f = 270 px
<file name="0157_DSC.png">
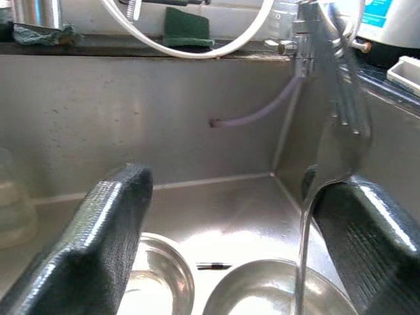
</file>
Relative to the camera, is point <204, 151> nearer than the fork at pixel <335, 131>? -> No
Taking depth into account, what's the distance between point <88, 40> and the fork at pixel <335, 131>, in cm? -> 33.1
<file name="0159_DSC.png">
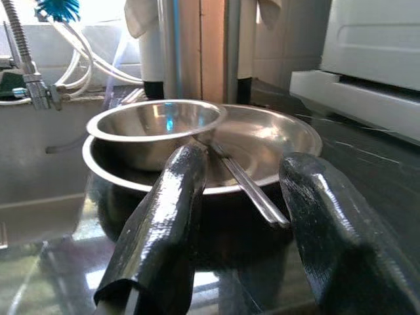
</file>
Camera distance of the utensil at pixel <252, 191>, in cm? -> 15.0
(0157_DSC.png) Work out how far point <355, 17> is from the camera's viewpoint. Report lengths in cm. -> 28.2
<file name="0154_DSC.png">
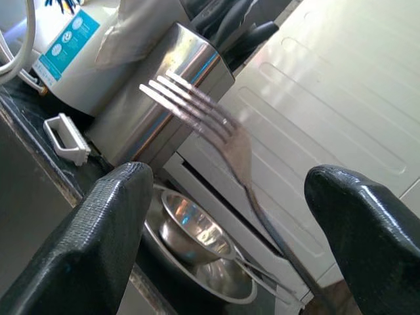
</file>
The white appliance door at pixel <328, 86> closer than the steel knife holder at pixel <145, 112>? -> No
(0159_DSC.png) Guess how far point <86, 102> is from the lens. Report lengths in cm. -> 51.8
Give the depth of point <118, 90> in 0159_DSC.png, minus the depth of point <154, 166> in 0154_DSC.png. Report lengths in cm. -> 8.6
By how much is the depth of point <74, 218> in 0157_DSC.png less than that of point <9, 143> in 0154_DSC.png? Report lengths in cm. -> 23.9
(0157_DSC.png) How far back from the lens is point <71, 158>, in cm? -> 36.9
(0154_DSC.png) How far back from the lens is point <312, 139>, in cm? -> 61.0
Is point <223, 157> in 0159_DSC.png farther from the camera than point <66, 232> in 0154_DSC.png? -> Yes
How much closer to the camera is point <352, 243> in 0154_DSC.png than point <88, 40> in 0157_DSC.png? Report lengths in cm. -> 24.4
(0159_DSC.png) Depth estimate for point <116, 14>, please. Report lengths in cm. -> 52.7
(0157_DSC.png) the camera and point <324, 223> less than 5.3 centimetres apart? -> No
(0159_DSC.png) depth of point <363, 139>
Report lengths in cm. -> 31.3
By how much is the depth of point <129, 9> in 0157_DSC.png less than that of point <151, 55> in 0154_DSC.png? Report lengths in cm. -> 12.0
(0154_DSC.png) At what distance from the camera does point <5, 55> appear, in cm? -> 32.2
